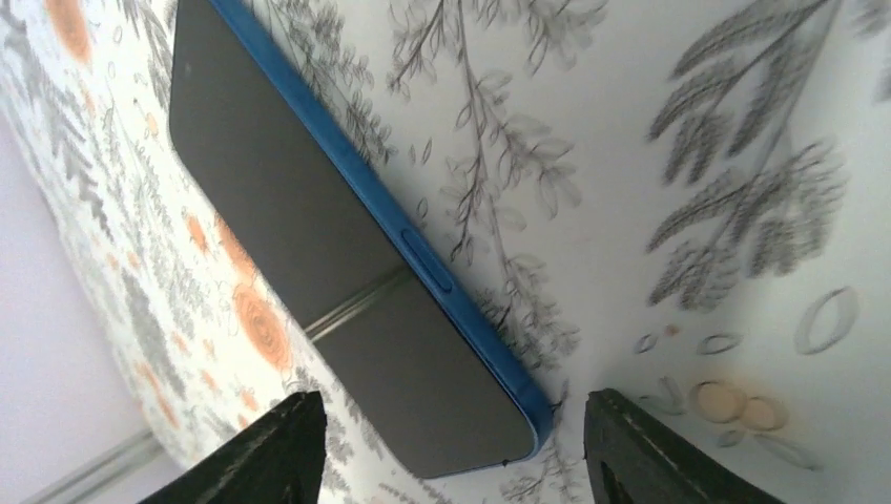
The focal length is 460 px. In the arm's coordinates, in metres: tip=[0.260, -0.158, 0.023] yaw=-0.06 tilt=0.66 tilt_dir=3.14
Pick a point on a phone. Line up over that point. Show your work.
Phone: pixel (447, 394)
Going straight down, the gripper lands at: (489, 381)
Gap right in the image: about -0.013 m
Gap up in the image: about -0.013 m
Image right, in the arm's axes = (cos(yaw), sin(yaw)) = (cos(-0.06), sin(-0.06)) = (0.998, -0.060)
Image up, in the arm's axes = (-sin(yaw), cos(yaw)) = (0.060, 0.998)
Move = gap right * image right + gap up * image up = -0.013 * (0.998, -0.060) + (-0.013) * (0.060, 0.998) = (-0.014, -0.012) m
Goal = tip + move = (0.260, -0.158) + (-0.014, -0.012) = (0.246, -0.170) m
Length of the move = sqrt((-0.014)^2 + (-0.012)^2) = 0.018 m
Lined up to begin with (within 0.02 m)? 0.018 < 0.02, so yes
